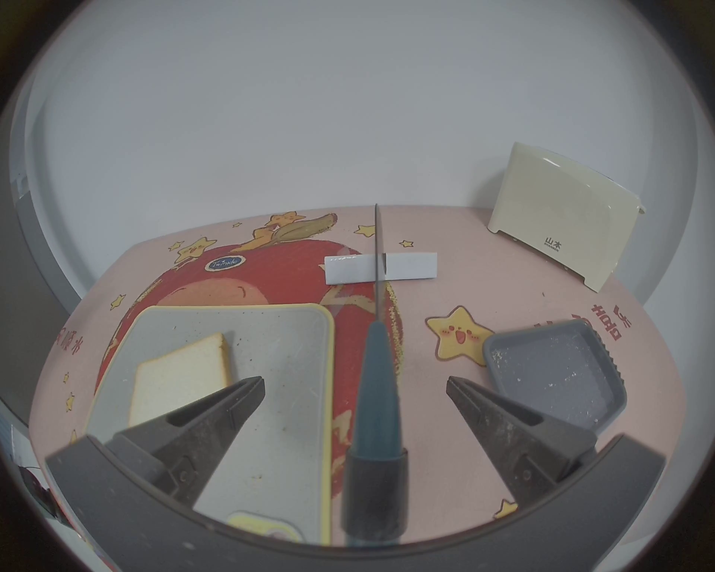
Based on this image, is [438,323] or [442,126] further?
[442,126]

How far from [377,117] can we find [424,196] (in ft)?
0.587

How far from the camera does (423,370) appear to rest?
129mm

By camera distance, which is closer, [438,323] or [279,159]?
[438,323]

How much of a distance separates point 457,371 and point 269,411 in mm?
134

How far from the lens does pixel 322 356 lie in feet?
0.448

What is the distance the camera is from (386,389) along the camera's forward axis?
0.232 ft

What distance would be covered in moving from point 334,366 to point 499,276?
0.713 feet

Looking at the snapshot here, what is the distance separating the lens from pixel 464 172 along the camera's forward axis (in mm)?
333

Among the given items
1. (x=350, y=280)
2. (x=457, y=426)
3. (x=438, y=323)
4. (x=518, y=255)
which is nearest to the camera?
(x=457, y=426)

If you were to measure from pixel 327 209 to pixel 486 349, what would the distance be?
1.141 feet

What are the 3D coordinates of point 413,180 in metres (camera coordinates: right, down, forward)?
(0.113, -0.208, 0.345)

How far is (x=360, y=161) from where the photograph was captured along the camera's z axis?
0.316 meters

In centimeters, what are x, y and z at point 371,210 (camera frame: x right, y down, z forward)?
(2.9, -14.4, 35.6)

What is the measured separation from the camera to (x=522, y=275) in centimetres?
20.5

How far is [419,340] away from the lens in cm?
14.8

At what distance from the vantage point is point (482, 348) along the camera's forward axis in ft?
0.453
